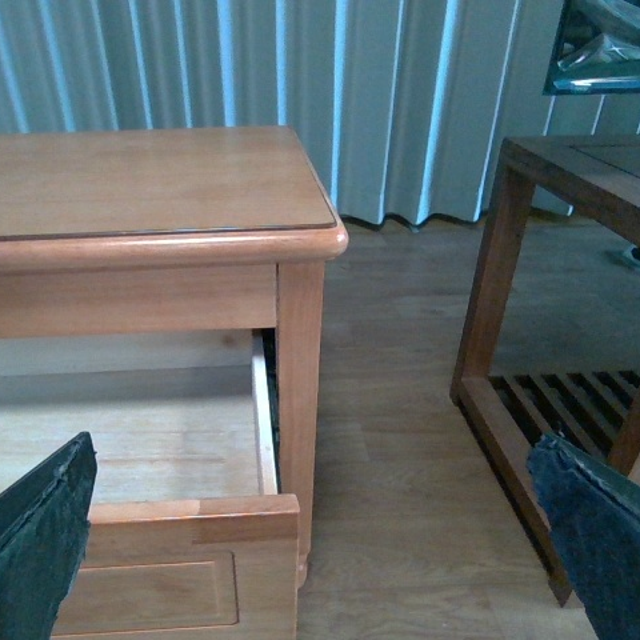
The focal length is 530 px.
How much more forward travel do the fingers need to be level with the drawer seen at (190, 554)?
Approximately 12 cm.
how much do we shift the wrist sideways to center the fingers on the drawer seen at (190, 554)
5 cm to the left.
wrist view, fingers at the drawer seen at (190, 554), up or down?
Down.
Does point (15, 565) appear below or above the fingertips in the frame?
Below.
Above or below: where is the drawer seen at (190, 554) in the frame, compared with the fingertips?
Below.
